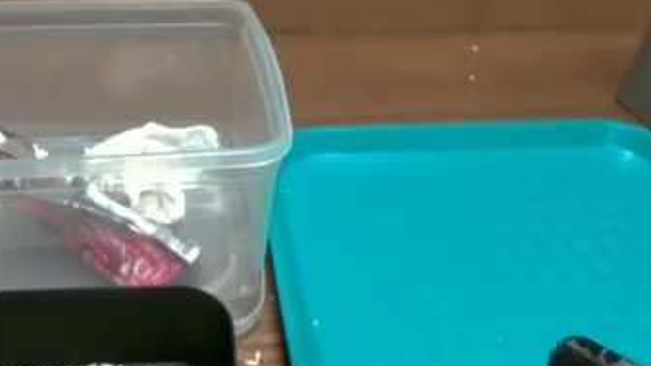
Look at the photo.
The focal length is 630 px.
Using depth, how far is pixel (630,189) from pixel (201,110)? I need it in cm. 29.3 centimeters
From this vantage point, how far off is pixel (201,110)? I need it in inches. 16.7 inches
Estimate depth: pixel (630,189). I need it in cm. 44.3 centimeters
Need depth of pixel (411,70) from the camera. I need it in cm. 57.4 centimeters
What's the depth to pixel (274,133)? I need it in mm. 274 millimeters
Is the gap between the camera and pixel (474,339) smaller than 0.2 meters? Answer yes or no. no
